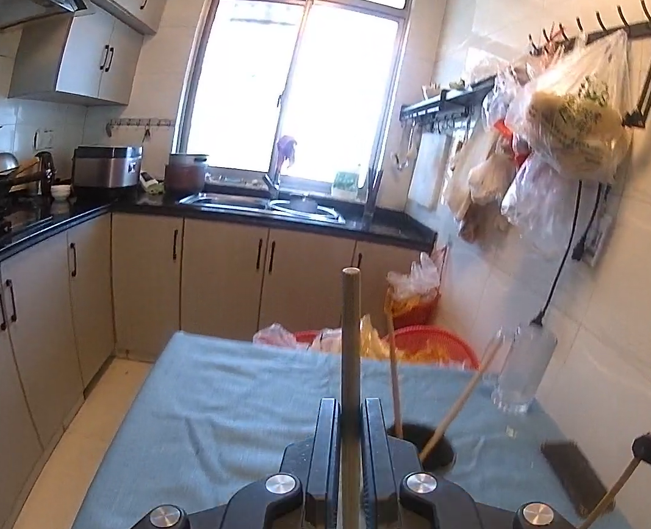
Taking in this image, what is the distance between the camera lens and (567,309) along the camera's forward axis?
721mm

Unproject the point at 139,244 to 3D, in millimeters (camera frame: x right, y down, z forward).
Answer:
(-814, -105, 1501)

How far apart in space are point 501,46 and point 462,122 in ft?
1.240

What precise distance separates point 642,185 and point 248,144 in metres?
1.921

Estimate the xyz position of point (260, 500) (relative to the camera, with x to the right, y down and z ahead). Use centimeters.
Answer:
(-1.4, 4.9, 6.6)

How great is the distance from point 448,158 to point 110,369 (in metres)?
1.832

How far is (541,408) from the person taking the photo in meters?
0.599

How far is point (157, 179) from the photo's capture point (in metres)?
1.922

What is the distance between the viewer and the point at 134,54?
5.462ft

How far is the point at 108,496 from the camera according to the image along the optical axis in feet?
0.941

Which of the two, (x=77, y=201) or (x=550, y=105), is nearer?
(x=550, y=105)

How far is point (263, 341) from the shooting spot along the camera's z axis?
1.007 meters

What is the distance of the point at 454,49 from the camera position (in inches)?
63.37

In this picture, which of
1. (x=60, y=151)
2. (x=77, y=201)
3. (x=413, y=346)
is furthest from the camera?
(x=60, y=151)

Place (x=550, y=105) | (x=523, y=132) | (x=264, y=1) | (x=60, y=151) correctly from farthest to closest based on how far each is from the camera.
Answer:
(x=264, y=1), (x=60, y=151), (x=523, y=132), (x=550, y=105)

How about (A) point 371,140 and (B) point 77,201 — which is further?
(A) point 371,140

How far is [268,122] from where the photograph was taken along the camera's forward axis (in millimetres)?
2022

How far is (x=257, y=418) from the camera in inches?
18.73

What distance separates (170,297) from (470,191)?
129.7 cm

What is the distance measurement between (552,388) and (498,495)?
17.59 inches

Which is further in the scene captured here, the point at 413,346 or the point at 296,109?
the point at 296,109

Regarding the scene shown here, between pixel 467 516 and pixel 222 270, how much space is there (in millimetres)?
1578

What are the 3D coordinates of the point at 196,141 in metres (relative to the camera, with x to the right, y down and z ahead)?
(-0.748, -0.726, 2.018)
